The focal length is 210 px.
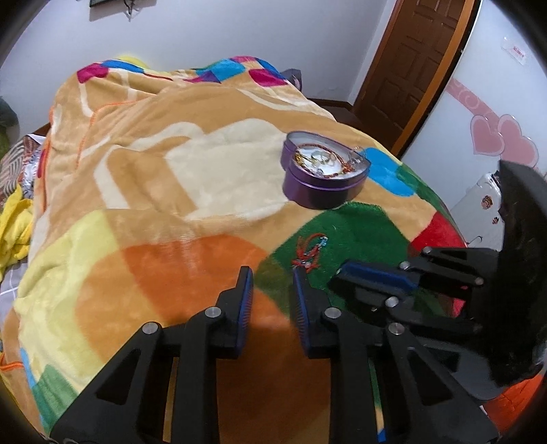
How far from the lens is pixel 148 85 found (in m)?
0.35

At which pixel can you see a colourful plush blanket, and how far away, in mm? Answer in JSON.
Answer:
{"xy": [171, 170], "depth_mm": 186}

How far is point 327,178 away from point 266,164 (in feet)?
0.26

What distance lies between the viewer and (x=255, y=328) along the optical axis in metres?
0.10

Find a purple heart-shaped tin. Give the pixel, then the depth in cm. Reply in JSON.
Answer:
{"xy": [324, 177], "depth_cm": 17.4}

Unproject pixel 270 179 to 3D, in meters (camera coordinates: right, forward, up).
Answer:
(-0.003, 0.211, 0.041)

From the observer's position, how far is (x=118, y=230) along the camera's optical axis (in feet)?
0.36

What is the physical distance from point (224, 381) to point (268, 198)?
150 mm

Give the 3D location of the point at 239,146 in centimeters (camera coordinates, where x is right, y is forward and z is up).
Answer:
(-4.0, 23.7, 8.7)

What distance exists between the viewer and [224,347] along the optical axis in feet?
0.21

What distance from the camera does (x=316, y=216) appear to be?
18.7 cm

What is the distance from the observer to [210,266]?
138 millimetres

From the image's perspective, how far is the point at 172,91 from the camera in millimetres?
253

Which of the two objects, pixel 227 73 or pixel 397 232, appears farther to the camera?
pixel 227 73

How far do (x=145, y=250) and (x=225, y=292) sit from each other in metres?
0.06

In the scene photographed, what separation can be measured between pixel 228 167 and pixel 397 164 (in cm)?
26.9

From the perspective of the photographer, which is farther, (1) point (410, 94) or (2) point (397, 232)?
(1) point (410, 94)

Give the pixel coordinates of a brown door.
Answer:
(410,57)

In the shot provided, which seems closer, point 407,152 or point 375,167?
point 375,167

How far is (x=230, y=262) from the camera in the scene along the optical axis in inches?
5.71
